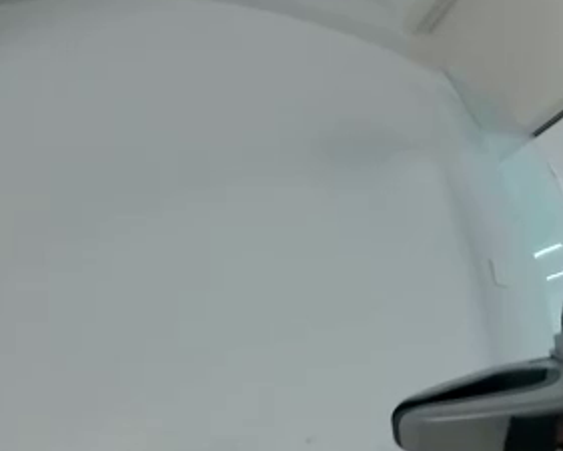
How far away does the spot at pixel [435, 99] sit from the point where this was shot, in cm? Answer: 127.1 cm
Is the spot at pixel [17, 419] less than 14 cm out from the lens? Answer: no
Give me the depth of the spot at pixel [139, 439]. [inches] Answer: 13.9 in
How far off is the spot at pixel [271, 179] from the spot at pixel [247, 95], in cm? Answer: 29.1 cm
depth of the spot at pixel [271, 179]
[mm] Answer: 712 mm
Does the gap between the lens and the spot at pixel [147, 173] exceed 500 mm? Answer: yes
